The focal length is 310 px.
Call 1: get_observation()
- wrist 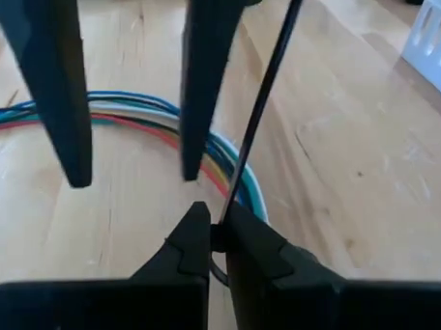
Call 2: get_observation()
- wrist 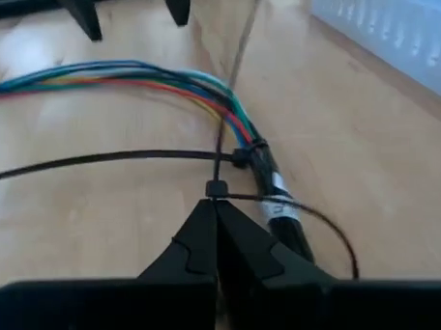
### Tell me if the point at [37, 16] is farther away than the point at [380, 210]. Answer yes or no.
yes

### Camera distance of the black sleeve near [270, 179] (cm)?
13.3

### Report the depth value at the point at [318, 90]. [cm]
20.0

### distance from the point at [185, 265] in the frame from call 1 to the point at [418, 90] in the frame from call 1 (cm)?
21.7

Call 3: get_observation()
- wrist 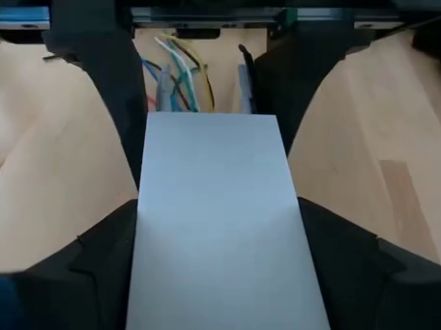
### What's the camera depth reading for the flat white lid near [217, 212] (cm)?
9.6

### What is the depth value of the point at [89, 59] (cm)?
9.6

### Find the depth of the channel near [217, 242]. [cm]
9.1

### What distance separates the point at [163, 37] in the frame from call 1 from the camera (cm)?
27.4

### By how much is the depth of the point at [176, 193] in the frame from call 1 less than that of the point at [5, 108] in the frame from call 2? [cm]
5.7

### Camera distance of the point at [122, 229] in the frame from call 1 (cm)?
14.4

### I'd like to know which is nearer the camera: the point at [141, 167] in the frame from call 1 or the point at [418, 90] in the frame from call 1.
point at [141, 167] in the frame from call 1

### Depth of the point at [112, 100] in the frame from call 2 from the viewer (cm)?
21.2

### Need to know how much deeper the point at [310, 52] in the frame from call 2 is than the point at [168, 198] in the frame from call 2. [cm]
10.0

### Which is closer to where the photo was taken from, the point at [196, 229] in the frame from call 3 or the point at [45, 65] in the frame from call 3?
point at [196, 229] in the frame from call 3

